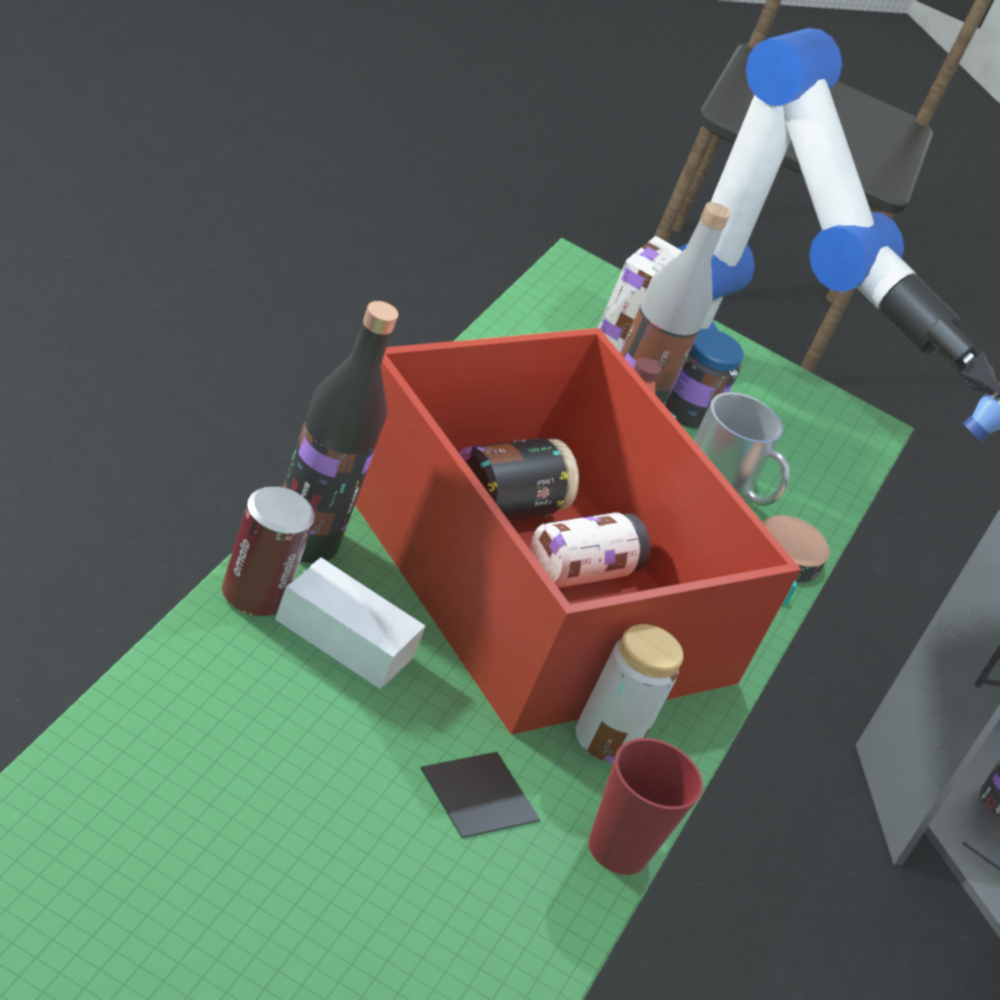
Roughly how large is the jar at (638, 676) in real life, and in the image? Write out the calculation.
True size ≈ 14.7 cm
Endpoints: (597, 758), (662, 629)
Apparent size = sqrt((662 - 597)^2 + (758 - 629)^2) = 144 px
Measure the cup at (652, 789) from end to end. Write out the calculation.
True size ≈ 12.9 cm
Endpoints: (625, 874), (668, 744)
Apparent size = sqrt((668 - 625)^2 + (874 - 744)^2) = 137 px
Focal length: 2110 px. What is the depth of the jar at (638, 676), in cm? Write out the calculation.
Distance from the camera = focal length * true size / apparent size = 2110 * 14.7 / 144 = 215.4 cm
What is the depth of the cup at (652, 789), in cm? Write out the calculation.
Distance from the camera = focal length * true size / apparent size = 2110 * 12.9 / 137 = 198.7 cm
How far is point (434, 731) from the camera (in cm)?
205.3
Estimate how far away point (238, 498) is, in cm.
349.2
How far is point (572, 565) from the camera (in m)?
2.229
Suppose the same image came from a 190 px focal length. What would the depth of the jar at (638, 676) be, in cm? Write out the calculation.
Distance from the camera = focal length * true size / apparent size = 190 * 14.7 / 144 = 19.4 cm
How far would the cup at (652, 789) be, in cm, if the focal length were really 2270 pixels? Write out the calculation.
Distance from the camera = focal length * true size / apparent size = 2270 * 12.9 / 137 = 213.7 cm
